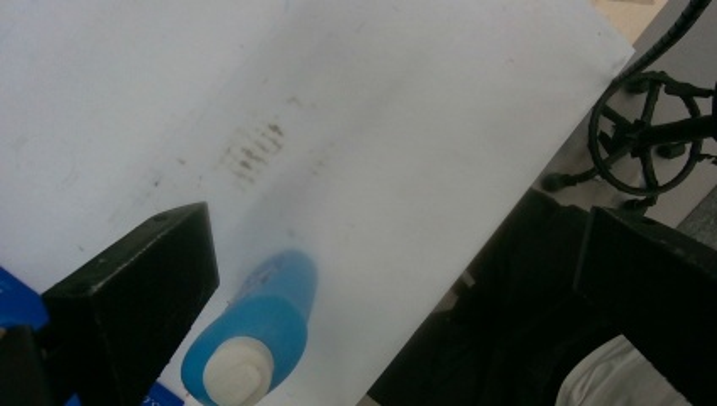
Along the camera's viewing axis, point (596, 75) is 38.5 centimeters out.
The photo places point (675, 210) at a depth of 130.0 centimeters.
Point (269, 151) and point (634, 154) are 123.9 centimeters apart.
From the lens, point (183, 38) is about 34.5 centimeters away.
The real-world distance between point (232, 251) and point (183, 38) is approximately 20.8 centimeters.
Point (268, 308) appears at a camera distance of 20.6 centimeters.
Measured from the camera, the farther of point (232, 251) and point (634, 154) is point (634, 154).
